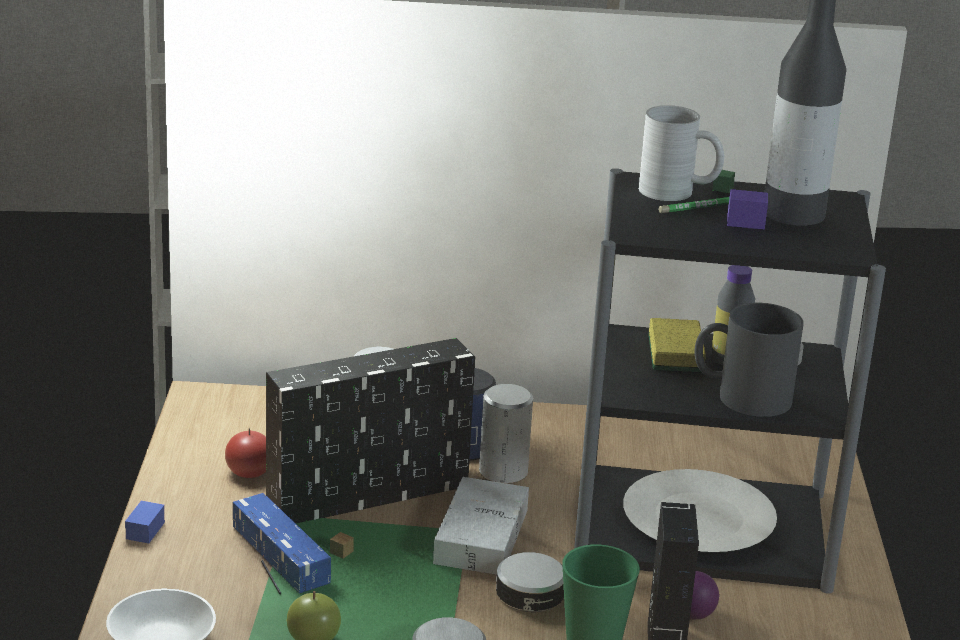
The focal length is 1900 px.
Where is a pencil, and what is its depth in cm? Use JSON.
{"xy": [694, 205], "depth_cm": 228.5}
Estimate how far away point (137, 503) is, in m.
2.457
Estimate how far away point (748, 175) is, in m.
2.650
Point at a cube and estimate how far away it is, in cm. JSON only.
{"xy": [724, 181], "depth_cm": 233.4}
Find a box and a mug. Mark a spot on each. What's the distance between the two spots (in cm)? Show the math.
Box: pixel (673, 572), depth ≈ 214.1 cm
Mug: pixel (674, 153), depth ≈ 228.0 cm
Gap across the image ≈ 48.5 cm
Depth gap = 228.0 - 214.1 = 13.9 cm
Total distance = sqrt(gap across the image^2 + depth gap^2) = sqrt(48.5^2 + 13.9^2) = 50.5 cm
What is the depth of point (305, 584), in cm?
229.3
